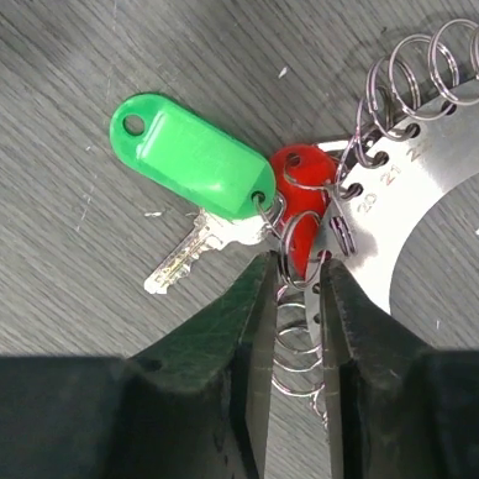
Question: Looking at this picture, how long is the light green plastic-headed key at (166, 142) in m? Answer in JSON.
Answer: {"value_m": 0.043}

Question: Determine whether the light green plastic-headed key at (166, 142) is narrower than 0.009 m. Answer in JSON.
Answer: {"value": false}

